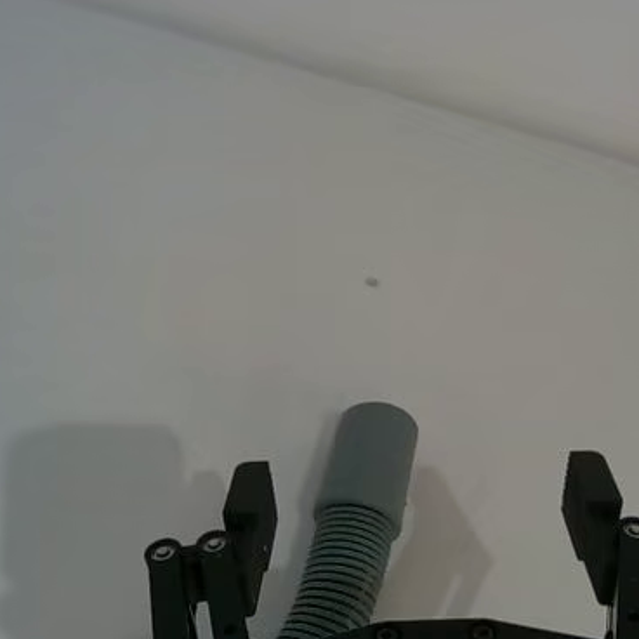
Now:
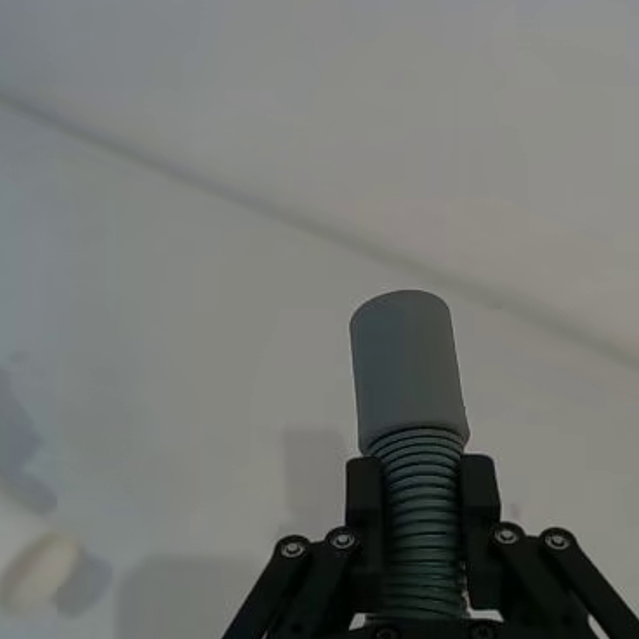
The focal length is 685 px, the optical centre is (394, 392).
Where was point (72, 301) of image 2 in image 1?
out of view
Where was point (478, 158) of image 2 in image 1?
out of view
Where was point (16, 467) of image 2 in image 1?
out of view
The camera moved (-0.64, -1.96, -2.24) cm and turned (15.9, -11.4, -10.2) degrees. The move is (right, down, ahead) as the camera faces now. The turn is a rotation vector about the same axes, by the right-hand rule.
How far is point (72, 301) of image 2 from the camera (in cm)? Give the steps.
Match in image 1: out of view, so can't triangulate
Depth ≈ 42.0 cm
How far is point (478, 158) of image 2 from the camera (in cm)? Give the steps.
Match in image 1: out of view, so can't triangulate
Depth ≈ 45.1 cm
